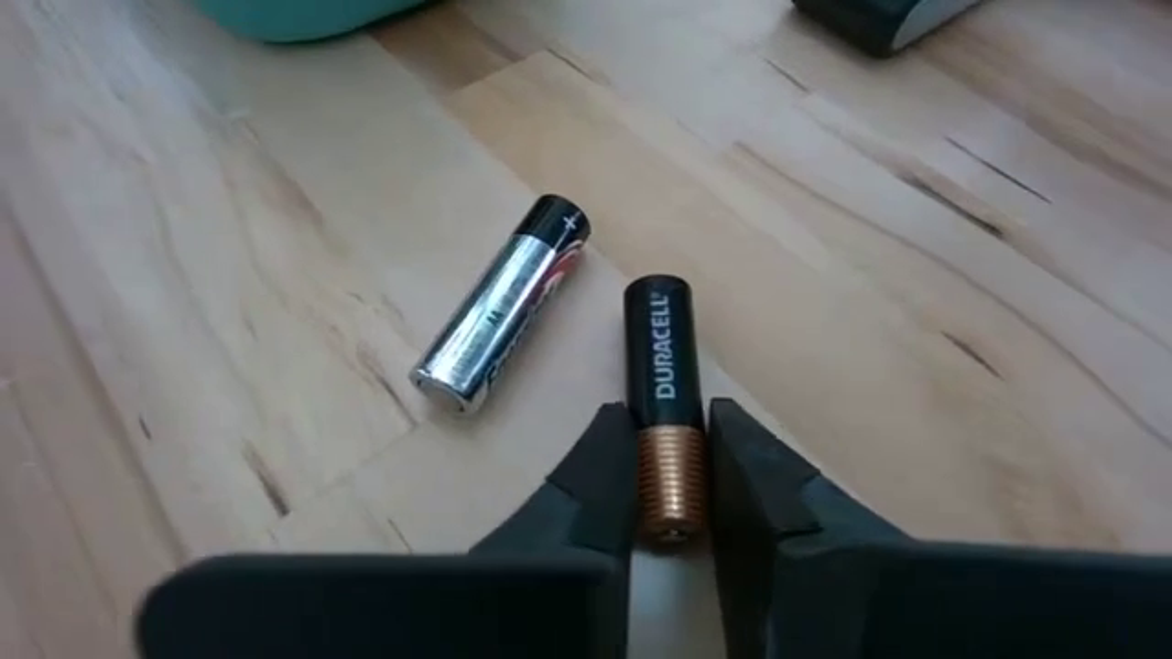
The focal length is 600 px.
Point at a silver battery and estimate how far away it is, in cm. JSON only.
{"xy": [499, 301], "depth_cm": 11.4}
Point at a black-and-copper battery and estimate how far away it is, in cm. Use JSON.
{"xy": [661, 396], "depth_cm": 10.0}
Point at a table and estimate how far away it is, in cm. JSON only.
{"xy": [953, 238], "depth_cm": 14.8}
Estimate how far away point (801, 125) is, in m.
0.165
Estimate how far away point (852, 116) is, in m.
0.168
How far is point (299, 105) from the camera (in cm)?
15.8
